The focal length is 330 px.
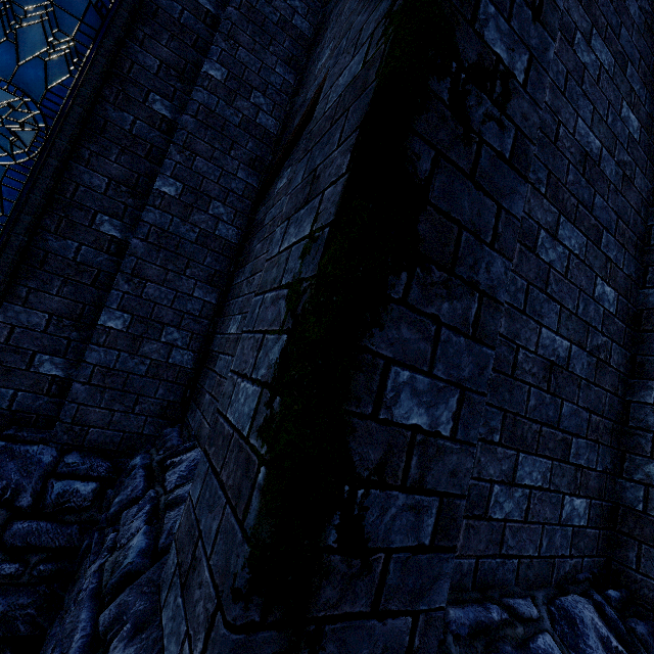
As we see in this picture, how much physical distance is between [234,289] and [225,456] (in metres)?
2.68

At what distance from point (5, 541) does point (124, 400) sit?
1241 mm

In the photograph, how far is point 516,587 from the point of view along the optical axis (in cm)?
177

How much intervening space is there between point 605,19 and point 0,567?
600 centimetres

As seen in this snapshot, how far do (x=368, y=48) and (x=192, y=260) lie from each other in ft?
9.12

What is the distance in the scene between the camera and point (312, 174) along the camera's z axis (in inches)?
56.3

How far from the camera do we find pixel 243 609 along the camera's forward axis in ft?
2.60

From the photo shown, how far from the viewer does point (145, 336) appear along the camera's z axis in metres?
3.32

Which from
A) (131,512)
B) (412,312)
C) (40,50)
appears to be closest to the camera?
(412,312)

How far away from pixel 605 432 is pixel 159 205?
14.3 ft

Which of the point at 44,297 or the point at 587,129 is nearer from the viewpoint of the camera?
the point at 587,129

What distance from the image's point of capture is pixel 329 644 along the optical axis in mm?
906

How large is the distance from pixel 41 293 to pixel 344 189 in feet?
11.5

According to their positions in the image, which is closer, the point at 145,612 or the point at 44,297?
the point at 145,612

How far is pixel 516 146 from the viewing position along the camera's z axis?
1.36m

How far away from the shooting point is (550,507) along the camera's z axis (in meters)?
1.98

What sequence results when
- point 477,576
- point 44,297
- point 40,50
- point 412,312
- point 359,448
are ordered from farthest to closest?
1. point 40,50
2. point 44,297
3. point 477,576
4. point 412,312
5. point 359,448

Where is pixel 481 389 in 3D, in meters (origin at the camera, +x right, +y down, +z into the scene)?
(0.59, 0.24, 1.24)

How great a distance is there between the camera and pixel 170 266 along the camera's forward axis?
344 cm

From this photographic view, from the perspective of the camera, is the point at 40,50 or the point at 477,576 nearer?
the point at 477,576

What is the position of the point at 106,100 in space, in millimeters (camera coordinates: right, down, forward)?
(-2307, -2371, 3426)

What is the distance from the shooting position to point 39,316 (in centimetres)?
314

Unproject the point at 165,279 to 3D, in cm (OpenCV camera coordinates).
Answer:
(-169, -50, 341)
